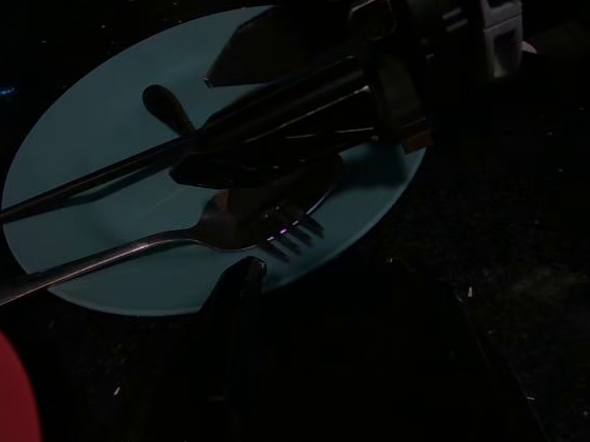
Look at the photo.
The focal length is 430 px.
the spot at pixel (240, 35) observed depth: 6.2 in
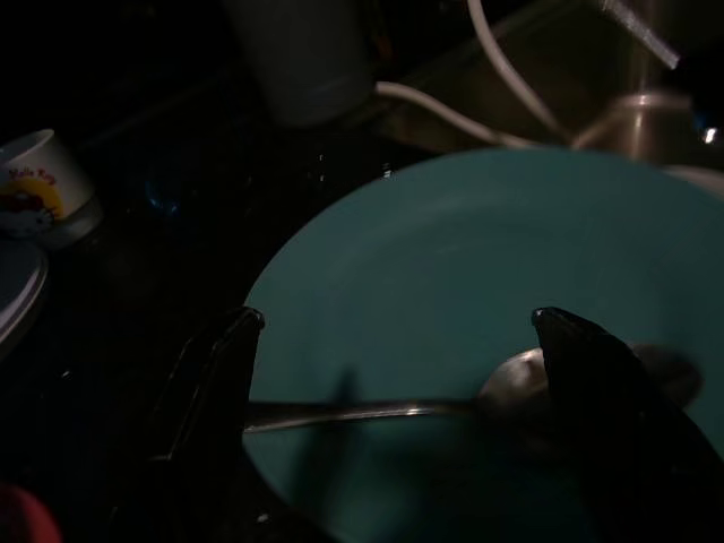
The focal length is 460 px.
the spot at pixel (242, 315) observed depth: 3.8 in
